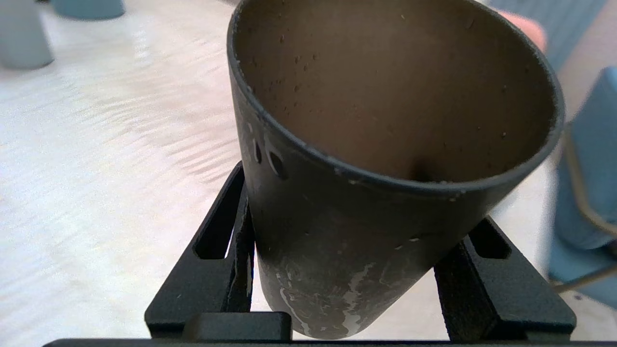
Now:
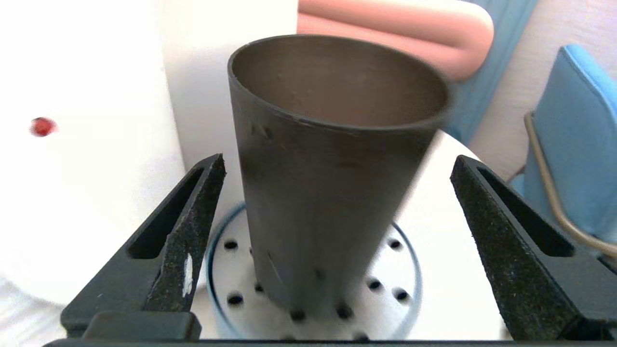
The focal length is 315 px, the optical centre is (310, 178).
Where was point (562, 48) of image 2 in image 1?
[608, 69]
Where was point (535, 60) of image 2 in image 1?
[579, 77]
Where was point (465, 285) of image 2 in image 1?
[524, 211]
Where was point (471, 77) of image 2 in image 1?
hidden
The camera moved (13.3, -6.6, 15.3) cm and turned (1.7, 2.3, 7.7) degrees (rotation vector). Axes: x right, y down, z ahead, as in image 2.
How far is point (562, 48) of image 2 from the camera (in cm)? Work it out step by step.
Same point in image 1: (608, 69)
Lens distortion: small
Corrected for the turn = (608, 69) rotated by (-1.7, -2.3, -7.7) degrees = (566, 47)
Shift in x = 566 - 562 = 4 px, too small to triangulate
Depth ≈ 70.7 cm
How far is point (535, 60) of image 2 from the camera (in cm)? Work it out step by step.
Same point in image 1: (579, 77)
Lens distortion: small
Corrected for the turn = (579, 77) rotated by (-1.7, -2.3, -7.7) degrees = (541, 57)
Shift in x = 541 - 535 = 6 px, too small to triangulate
Depth ≈ 96.8 cm
